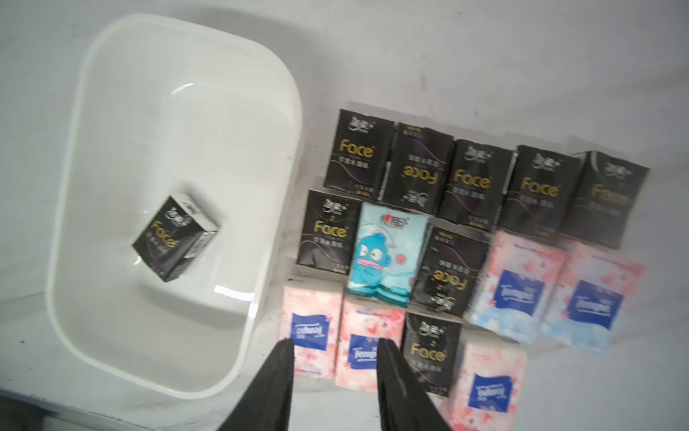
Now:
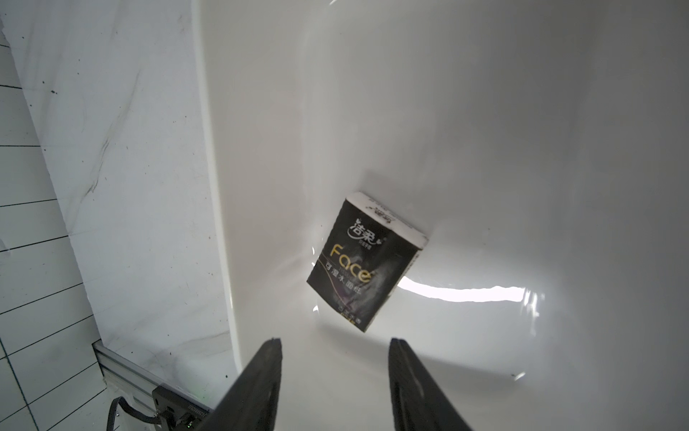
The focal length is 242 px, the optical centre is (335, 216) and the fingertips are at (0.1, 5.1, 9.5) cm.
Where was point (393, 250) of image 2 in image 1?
[191, 229]
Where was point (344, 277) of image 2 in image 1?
[158, 243]
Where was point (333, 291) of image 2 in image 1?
[148, 251]
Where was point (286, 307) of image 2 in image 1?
[108, 260]
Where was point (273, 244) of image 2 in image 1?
[107, 211]
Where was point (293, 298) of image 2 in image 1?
[118, 255]
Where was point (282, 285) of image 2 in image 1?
[111, 246]
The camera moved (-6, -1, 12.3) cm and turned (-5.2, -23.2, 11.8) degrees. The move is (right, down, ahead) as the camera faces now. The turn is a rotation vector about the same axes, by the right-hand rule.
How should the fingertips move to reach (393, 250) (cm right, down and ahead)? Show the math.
Match in image 1: (191, 229)
Lens distortion: small
With the camera's turn undone = (191, 229) rotated by (5.2, 23.2, -11.8) degrees = (305, 223)
Shift in x = 305 - 393 = -88 px
Pixels from centre = 305 - 335 = -30 px
Depth = (focal length * move right - pixels from centre * move ahead) / shift = (242 * (-6) - (-30) * 12.3) / (-88) = (-1452 - (-369)) / (-88) = -1083 / (-88) = 12.3 cm
Right of the camera = (x - centre x) * depth / focal length = (393 - 335) * 12.3 / 242 = 2.9 cm
Down from the camera = (y - centre y) * depth / focal length = (250 - 216) * 12.3 / 242 = 1.7 cm
Offset = (right, down, depth) - fingertips = (2.9, 1.7, 12.3) - (0.1, 5.1, 9.5) = (2.8, -3.4, 2.8) cm
Between the fingers? no
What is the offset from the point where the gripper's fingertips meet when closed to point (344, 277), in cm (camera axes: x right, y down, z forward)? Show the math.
Match in image 1: (158, 243)
Lens distortion: small
With the camera's turn undone = (158, 243) rotated by (5.2, 23.2, -11.8) degrees = (285, 238)
Shift in x = 285 - 344 = -59 px
Pixels from centre = 285 - 335 = -50 px
Depth = (focal length * move right - pixels from centre * move ahead) / shift = (242 * (-6) - (-50) * 12.3) / (-59) = (-1452 - (-615)) / (-59) = -837 / (-59) = 14.2 cm
Right of the camera: about 0.5 cm
Down from the camera: about 3.4 cm
Offset = (right, down, depth) - fingertips = (0.5, 3.4, 14.2) - (0.1, 5.1, 9.5) = (0.4, -1.7, 4.7) cm
Between the fingers? no
